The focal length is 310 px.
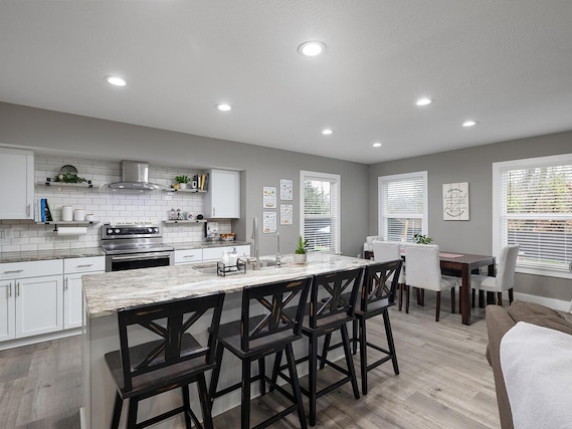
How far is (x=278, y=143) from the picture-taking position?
4870 mm

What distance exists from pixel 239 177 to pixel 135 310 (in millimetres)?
3900

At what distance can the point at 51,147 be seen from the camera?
10.8 ft

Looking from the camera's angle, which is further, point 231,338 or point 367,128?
point 367,128

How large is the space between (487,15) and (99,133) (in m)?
3.77

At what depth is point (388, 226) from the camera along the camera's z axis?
6507 mm

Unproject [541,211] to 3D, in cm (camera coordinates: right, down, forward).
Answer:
(368, -4, 447)

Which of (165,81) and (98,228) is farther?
(98,228)

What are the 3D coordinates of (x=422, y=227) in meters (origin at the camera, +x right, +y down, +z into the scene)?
(2.59, 0.25, 5.85)

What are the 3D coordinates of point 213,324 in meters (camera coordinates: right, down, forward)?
(-0.35, 0.53, 1.48)

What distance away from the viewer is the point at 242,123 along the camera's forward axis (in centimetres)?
379

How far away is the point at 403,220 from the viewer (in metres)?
6.24

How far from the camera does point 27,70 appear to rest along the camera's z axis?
2.40 m

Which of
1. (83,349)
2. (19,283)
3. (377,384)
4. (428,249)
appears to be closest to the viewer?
(83,349)

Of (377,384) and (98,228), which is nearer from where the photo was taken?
(377,384)

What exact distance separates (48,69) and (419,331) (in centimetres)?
437

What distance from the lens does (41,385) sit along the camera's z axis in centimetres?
244

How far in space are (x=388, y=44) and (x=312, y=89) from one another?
2.83ft

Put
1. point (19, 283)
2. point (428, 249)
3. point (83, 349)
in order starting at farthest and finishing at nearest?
point (428, 249)
point (19, 283)
point (83, 349)

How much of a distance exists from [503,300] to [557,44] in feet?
12.8

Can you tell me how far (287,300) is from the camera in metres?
1.76

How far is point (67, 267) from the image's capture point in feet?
10.7

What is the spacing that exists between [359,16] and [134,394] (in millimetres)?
2197
